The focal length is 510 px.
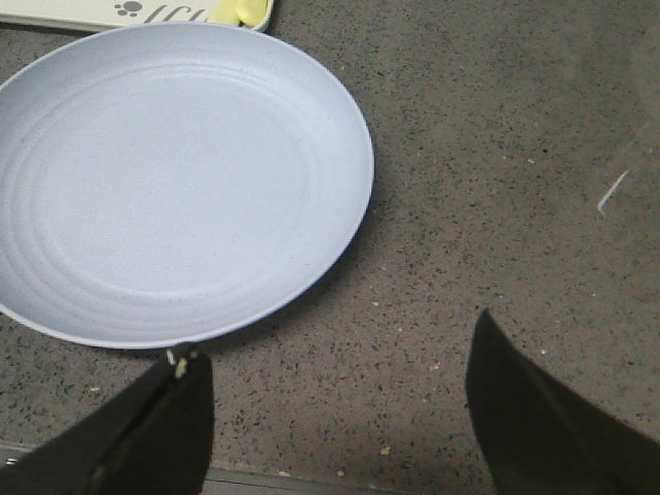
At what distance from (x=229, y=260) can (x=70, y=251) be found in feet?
0.283

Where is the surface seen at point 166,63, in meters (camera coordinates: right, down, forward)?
(-0.108, -0.116, 0.345)

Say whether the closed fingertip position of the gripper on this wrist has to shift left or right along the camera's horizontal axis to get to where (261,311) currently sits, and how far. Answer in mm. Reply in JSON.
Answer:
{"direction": "left", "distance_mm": 33}

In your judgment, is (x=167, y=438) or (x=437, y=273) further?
(x=437, y=273)

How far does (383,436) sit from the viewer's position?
23.6cm

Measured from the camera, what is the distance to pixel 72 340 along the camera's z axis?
221mm

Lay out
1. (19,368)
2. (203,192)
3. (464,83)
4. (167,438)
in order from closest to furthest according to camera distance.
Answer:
(167,438), (19,368), (203,192), (464,83)

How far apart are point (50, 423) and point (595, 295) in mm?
283

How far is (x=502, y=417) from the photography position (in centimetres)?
9.5

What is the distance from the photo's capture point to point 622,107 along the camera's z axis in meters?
0.366

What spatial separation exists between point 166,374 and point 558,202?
0.934 feet

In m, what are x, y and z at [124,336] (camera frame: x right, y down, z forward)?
(-0.092, 0.046, 0.233)

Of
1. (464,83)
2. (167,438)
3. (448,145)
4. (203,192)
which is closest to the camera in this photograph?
(167,438)

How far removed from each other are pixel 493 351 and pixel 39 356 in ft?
0.758

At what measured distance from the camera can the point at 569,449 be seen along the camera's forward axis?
0.070 meters

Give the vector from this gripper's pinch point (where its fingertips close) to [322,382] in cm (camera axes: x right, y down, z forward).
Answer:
(-0.5, 4.0, 13.2)

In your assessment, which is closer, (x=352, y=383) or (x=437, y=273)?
(x=352, y=383)

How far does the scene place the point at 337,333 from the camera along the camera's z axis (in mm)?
262

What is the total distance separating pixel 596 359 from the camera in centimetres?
26.3

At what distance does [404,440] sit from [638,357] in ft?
0.435

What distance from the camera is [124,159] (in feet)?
1.040

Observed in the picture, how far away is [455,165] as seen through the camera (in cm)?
32.8

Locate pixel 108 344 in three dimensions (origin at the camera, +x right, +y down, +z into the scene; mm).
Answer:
(-94, 47, 221)

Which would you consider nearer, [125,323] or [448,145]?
[125,323]

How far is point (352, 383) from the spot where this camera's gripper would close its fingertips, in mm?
139

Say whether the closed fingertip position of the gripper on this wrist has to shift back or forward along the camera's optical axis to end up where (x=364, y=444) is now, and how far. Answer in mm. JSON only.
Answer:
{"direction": "forward", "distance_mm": 117}

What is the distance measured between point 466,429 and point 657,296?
0.455 ft
